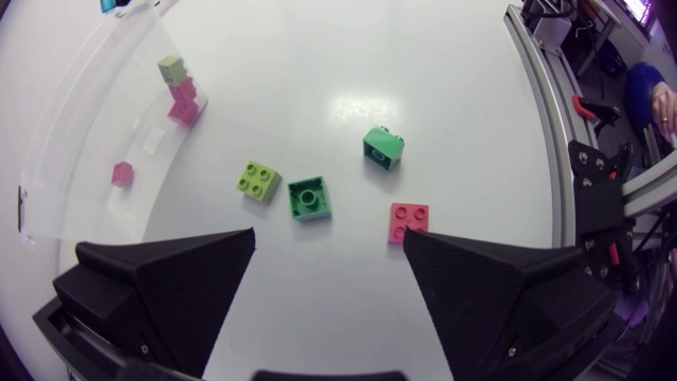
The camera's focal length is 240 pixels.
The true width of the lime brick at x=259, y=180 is 1.4 inches.
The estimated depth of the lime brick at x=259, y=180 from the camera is 8.5 inches.
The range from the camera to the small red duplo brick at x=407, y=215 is 7.3 inches.
